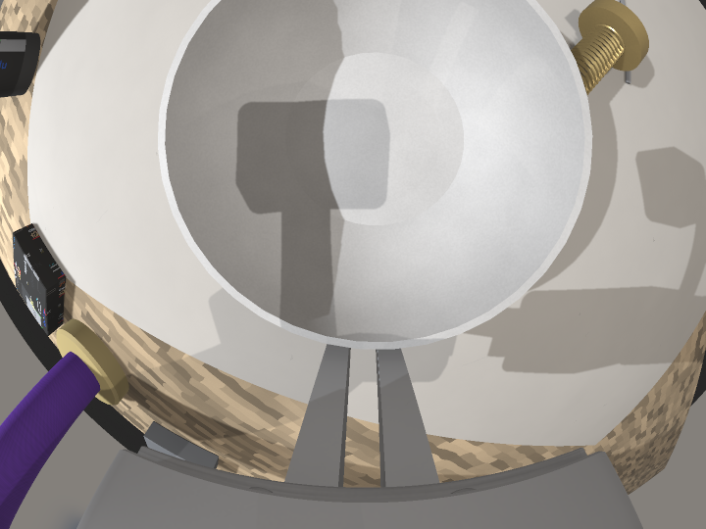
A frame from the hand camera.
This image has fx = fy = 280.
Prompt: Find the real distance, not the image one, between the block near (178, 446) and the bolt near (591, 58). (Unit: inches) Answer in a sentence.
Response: The actual distance between the block near (178, 446) and the bolt near (591, 58) is close to 15.0 inches.

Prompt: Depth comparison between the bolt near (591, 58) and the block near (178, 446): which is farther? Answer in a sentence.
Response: When the bolt near (591, 58) and the block near (178, 446) are compared by camera distance, the farther is the block.

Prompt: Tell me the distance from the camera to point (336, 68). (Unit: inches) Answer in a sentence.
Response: Seen from the camera, point (336, 68) lies at a depth of 3.3 inches.

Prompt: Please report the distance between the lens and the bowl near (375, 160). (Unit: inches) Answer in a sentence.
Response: The distance between the lens and the bowl near (375, 160) is 3.8 inches.

